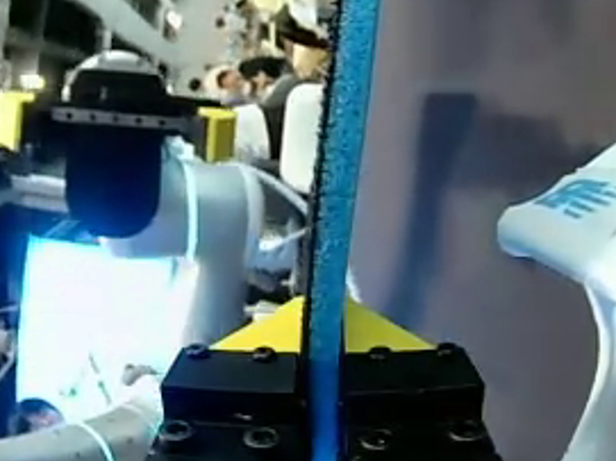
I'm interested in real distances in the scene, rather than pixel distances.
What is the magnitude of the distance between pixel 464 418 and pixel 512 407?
328 millimetres

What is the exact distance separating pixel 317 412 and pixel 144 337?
1.874m

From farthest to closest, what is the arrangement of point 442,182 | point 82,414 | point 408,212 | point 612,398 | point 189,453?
1. point 82,414
2. point 408,212
3. point 442,182
4. point 612,398
5. point 189,453

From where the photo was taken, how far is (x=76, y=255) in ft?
5.892

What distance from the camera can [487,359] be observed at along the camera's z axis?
40.0cm

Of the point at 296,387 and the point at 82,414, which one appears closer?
the point at 296,387

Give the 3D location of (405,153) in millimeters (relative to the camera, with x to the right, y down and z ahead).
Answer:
(131, -102, 627)

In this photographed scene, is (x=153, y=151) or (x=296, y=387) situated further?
(x=153, y=151)

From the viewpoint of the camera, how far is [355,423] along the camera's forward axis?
82mm

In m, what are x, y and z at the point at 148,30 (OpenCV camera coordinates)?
(-2.740, -3.262, 7.235)

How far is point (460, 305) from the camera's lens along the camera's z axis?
461mm

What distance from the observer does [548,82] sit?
12.50 inches

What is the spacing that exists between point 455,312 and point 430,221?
12.0 centimetres

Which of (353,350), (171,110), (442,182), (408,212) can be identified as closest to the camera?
(353,350)

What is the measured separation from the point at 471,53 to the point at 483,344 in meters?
0.286

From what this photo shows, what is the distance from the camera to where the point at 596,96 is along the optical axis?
267 mm

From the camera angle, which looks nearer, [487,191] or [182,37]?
[487,191]

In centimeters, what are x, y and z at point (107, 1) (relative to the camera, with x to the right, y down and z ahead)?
(-348.1, -372.6, 692.9)

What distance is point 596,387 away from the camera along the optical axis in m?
0.162

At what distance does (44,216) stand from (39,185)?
0.517 meters

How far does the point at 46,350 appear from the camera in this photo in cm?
170.2

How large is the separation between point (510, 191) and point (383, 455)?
0.349 m

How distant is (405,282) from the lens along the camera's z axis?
610mm
